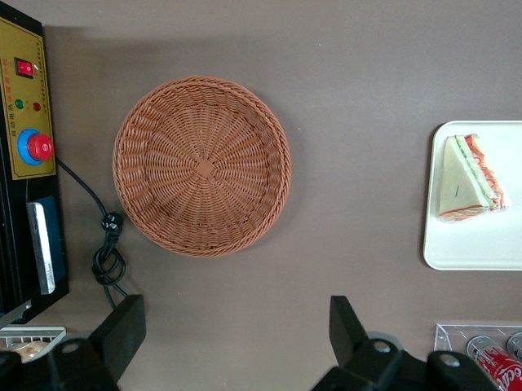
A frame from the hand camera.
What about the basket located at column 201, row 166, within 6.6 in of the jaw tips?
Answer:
No
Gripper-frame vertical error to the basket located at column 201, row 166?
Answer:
Up 1.8 in
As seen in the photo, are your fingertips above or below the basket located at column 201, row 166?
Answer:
Below
